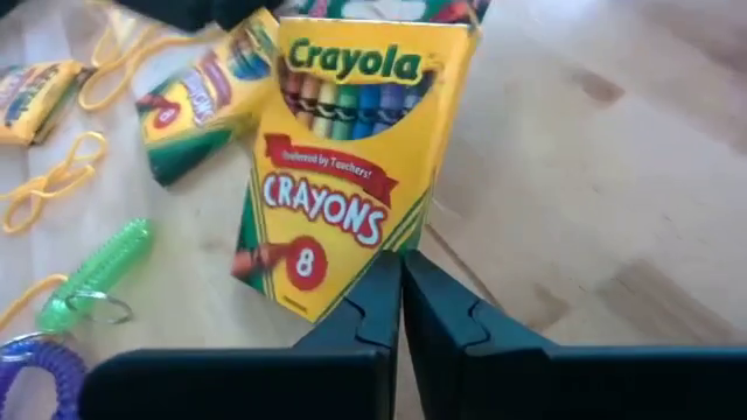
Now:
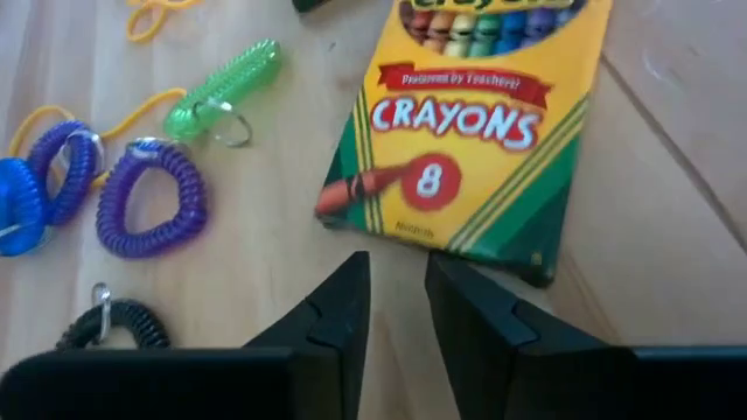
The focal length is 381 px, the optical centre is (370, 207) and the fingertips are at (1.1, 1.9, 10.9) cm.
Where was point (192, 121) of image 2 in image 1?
[66, 312]
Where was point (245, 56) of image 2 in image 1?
[119, 237]
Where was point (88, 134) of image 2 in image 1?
out of view
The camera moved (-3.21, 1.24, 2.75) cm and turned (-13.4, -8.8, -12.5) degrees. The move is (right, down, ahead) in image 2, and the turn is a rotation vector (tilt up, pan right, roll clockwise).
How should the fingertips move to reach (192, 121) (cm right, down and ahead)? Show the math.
Match in image 1: (66, 312)
Lens distortion: small
Corrected for the turn = (66, 312) rotated by (13.4, 8.8, 12.5) degrees = (151, 161)
Parallax in x = 151 - 192 = -41 px
Pixels from centre = 151 - 370 = -219 px
Depth = (focal length · move right - pixels from centre · move ahead) / parallax = (381 · (-3.21) - (-219) · 2.75) / (-41) = (-1223.01 - (-602.25)) / (-41) = -620.76 / (-41) = 15.1 cm
Right of the camera = (x - centre x) · depth / focal length = (192 - 370) · 15.1 / 381 = -7.1 cm
Down from the camera = (y - centre y) · depth / focal length = (121 - 207) · 15.1 / 381 = -3.4 cm
From the fingertips = (right, down, depth) - fingertips = (-7.1, -3.4, 15.1) - (1.1, 1.9, 10.9) = (-8.2, -5.3, 4.2) cm
Would the fingertips close on that exact spot? no
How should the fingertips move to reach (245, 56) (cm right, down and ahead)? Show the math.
Match in image 1: (119, 237)
Lens distortion: small
Corrected for the turn = (119, 237) rotated by (13.4, 8.8, 12.5) degrees = (200, 103)
Parallax in y = 103 - 56 = 47 px
Pixels from centre = 103 - 207 = -104 px
Depth = (focal length · move down - pixels from centre · move ahead) / parallax = (381 · 1.24 - (-104) · 2.75) / 47 = (472.44 - (-286)) / 47 = 758.44 / 47 = 16.1 cm
Right of the camera = (x - centre x) · depth / focal length = (245 - 370) · 16.1 / 381 = -5.3 cm
Down from the camera = (y - centre y) · depth / focal length = (56 - 207) · 16.1 / 381 = -6.4 cm
From the fingertips = (right, down, depth) - fingertips = (-5.3, -6.4, 16.1) - (1.1, 1.9, 10.9) = (-6.4, -8.3, 5.2) cm
Would the fingertips close on that exact spot? no
